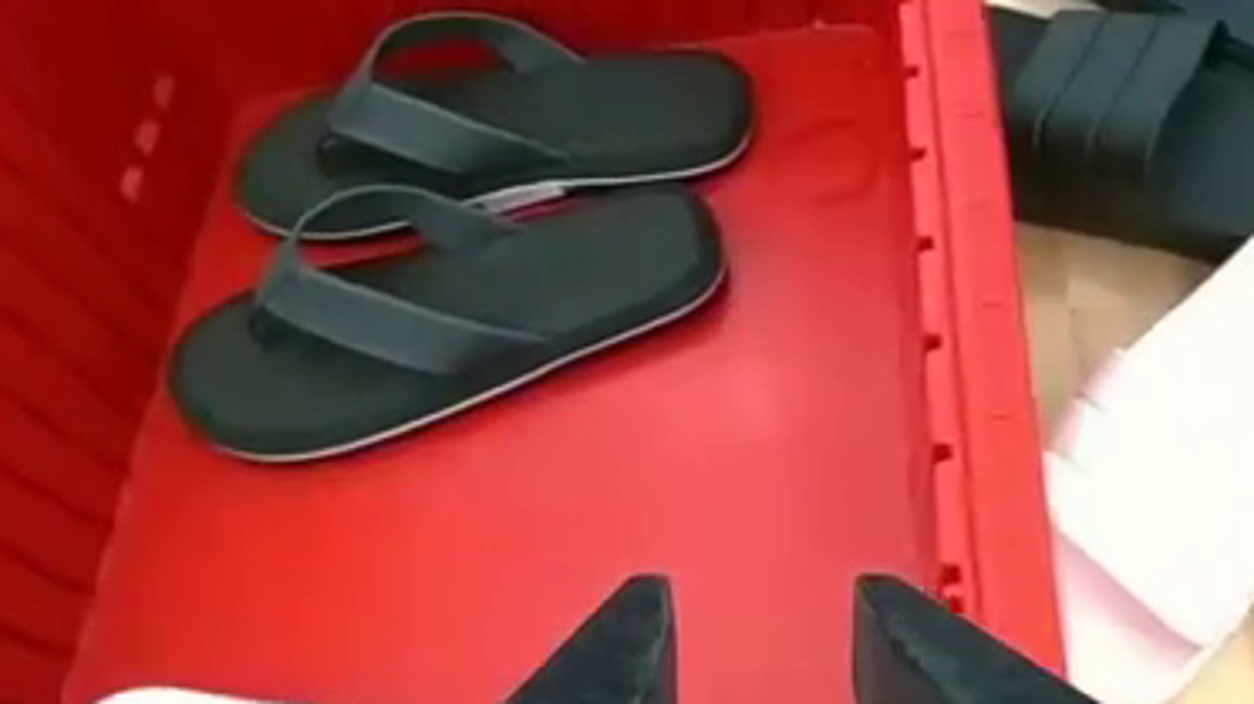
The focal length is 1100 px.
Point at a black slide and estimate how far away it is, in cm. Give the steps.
Location: (352, 355)
Edges: (172, 393), (682, 189)
Size in pixels = √((682 - 172)² + (393 - 189)²) = 549 px
True size ≈ 27.4 cm
Depth = focal length · true size / size in pixels = 1100 · 27.4 / 549 = 54.9 cm
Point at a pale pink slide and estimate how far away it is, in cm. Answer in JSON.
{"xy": [1218, 426], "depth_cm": 40.8}
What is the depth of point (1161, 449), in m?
0.407
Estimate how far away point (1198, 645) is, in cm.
40.6
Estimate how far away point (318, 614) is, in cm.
48.9
